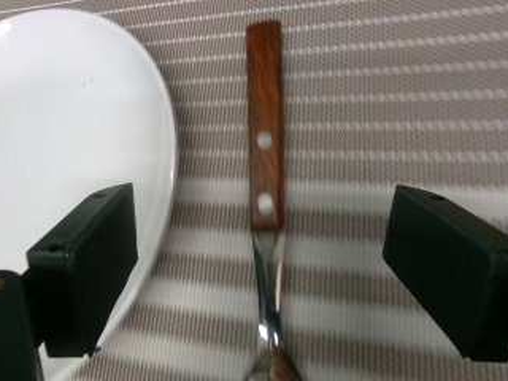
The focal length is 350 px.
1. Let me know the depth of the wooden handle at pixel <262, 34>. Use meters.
0.154 meters
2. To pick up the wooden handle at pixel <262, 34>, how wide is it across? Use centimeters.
1.3 centimeters
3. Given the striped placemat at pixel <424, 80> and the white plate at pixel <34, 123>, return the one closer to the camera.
The striped placemat
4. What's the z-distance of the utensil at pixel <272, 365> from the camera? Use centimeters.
12.6 centimeters
